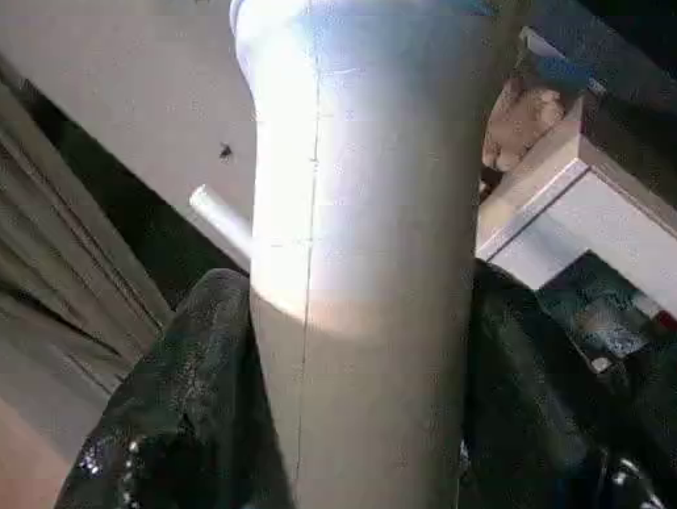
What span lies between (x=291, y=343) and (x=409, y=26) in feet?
0.17

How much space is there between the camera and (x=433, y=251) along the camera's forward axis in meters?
0.08

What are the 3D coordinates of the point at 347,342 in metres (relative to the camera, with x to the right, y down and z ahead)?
(0.001, 0.013, 0.080)

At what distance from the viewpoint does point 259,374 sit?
0.09 metres

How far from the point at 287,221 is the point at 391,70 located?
2.8 cm

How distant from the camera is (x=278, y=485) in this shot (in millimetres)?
83

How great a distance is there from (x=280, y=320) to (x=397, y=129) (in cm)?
3.5

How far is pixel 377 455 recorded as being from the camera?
0.08 m

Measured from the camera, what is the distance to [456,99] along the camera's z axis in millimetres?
82

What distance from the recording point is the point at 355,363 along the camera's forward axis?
8.0cm

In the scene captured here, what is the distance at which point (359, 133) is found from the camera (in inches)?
3.10

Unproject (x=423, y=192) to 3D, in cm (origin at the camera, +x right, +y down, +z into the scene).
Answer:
(1.3, -1.0, 8.0)

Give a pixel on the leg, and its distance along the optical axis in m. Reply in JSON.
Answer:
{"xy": [354, 262], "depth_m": 0.079}

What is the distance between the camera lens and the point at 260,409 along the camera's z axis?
8.5 cm
